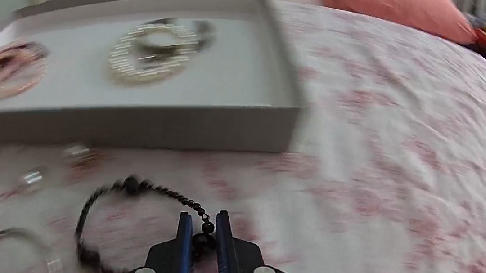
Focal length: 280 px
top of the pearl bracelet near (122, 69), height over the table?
1.7 centimetres
